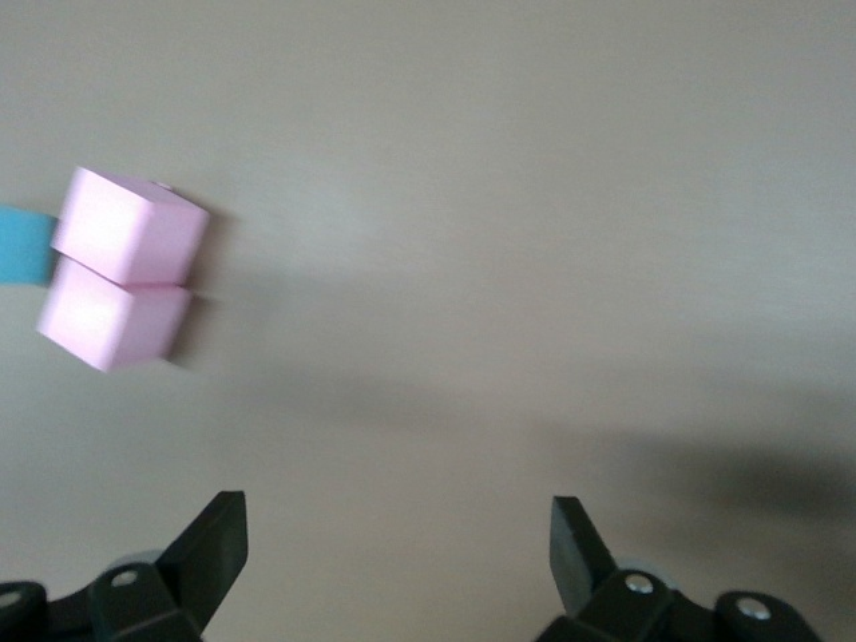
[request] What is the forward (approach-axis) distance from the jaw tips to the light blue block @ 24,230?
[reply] 272 millimetres in the pointing direction.
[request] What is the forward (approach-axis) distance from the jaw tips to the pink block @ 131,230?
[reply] 198 millimetres in the pointing direction.
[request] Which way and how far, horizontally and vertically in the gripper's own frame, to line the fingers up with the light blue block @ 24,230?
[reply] Go 328 millimetres left and 118 millimetres up.
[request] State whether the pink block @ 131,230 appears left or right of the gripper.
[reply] Left, I think.
